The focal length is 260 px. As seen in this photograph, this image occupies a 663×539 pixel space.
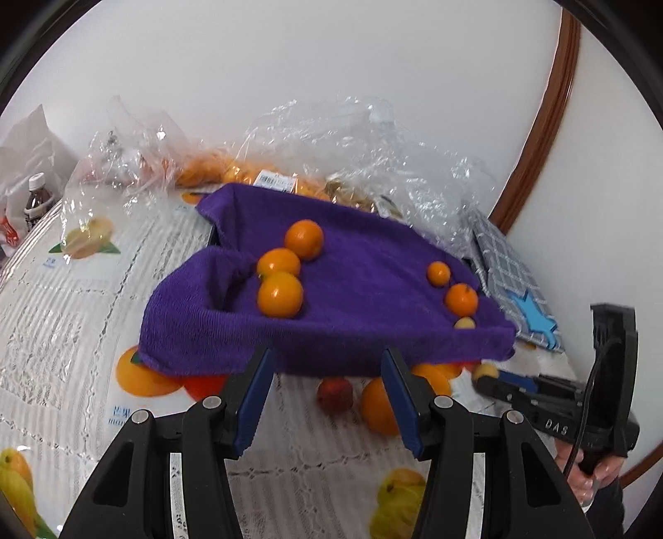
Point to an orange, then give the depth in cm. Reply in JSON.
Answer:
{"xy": [379, 406], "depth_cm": 13.7}

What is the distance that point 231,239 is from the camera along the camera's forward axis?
0.21 m

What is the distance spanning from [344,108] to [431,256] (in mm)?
261

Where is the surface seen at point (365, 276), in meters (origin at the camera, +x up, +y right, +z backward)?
(0.012, 0.041, -0.277)

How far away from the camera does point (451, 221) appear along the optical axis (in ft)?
1.28

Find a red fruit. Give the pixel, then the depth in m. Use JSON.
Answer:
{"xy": [335, 394], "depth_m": 0.142}

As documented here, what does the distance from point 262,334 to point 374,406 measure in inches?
3.09

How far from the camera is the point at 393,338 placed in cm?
17.1

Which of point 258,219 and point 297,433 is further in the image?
point 258,219

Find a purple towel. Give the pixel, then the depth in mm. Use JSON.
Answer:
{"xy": [352, 265], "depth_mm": 284}

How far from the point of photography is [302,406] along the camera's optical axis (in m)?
0.15

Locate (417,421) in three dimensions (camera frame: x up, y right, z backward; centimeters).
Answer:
(-4.2, 2.9, -7.0)

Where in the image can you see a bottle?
[37,199]

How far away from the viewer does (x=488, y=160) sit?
0.52 meters

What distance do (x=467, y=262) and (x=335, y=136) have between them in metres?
0.33

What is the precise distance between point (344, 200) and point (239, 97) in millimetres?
262

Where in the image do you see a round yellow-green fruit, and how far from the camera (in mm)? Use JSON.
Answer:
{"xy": [486, 370], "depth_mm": 204}

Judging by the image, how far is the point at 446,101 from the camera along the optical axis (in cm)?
39.7

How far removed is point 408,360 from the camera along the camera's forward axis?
0.19 metres

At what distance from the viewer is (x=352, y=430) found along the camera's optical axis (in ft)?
0.47

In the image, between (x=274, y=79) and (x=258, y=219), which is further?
(x=274, y=79)
